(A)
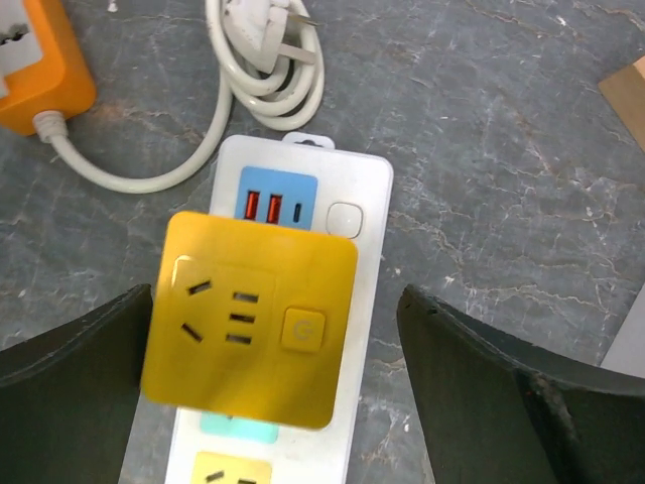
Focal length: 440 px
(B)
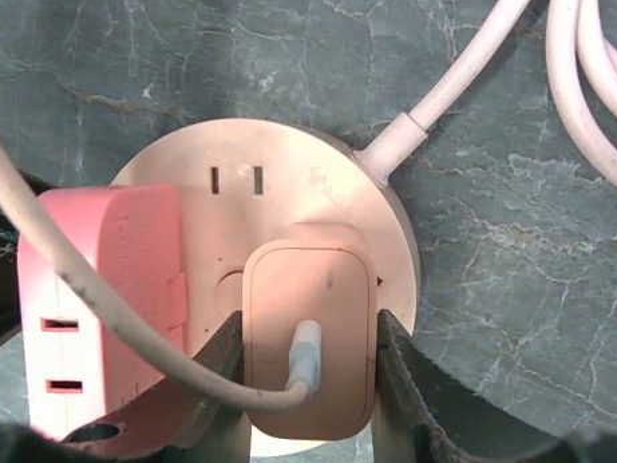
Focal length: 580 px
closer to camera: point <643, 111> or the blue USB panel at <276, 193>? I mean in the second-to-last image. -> the blue USB panel at <276, 193>
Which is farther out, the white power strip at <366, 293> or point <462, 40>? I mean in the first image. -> point <462, 40>
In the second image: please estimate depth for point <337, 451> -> 19.9 cm
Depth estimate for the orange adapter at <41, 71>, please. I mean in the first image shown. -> 18.4 cm
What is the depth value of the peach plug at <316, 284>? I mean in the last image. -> 11.8 cm
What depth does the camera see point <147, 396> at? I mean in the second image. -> 9.0 cm
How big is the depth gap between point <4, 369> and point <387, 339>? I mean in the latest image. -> 10.2 cm
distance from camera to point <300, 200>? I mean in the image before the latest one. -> 19.1 cm
